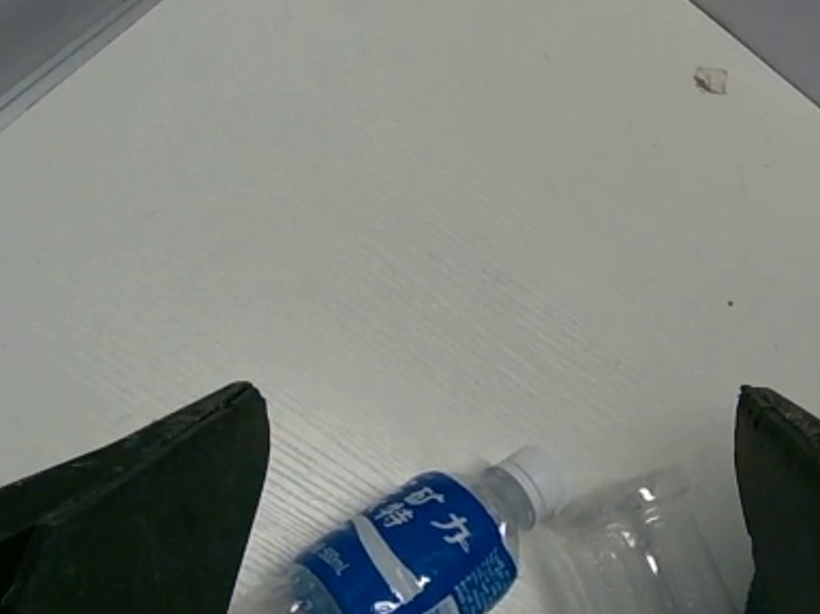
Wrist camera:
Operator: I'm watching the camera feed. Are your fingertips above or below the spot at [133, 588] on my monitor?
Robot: Above.
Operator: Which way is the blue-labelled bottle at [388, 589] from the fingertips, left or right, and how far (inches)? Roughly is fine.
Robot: Left 2 in.
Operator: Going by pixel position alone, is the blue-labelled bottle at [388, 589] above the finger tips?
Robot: No.
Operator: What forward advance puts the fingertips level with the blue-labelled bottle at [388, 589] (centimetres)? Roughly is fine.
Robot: Approx. 3 cm.
